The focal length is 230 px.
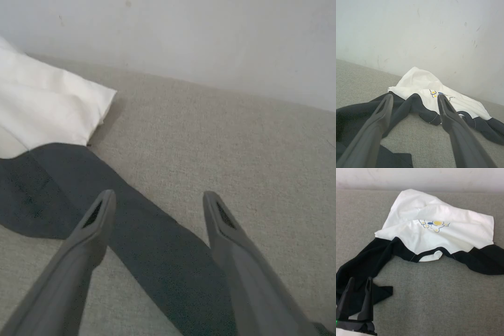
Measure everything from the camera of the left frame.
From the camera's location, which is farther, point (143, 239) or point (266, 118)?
point (266, 118)

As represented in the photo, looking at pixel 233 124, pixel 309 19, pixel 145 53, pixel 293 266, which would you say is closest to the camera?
pixel 293 266

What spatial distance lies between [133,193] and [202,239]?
0.233 ft

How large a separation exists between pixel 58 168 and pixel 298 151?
0.272 meters

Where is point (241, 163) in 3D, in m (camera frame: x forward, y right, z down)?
(0.258, 0.081, -0.005)

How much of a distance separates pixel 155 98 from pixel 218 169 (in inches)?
5.10

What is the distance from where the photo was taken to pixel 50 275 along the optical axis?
65mm

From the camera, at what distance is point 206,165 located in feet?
0.808

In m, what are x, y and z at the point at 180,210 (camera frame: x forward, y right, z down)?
(0.209, 0.010, 0.039)

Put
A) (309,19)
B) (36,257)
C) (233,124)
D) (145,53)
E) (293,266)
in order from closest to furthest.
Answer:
(36,257), (293,266), (233,124), (309,19), (145,53)

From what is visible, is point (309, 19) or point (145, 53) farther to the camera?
point (145, 53)

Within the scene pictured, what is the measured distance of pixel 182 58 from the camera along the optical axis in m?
0.435

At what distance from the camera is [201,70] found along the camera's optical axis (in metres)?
0.448

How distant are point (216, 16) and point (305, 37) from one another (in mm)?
151

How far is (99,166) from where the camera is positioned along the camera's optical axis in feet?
0.659

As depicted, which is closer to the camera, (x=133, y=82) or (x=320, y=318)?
(x=320, y=318)

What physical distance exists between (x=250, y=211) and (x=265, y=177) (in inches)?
1.92

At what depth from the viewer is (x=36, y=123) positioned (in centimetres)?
22.0

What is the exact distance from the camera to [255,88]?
464 millimetres

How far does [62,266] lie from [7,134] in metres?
0.200

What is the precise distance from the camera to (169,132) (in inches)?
10.44

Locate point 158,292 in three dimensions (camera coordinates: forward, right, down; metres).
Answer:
(0.160, -0.007, 0.087)

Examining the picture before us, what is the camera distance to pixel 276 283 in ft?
0.210
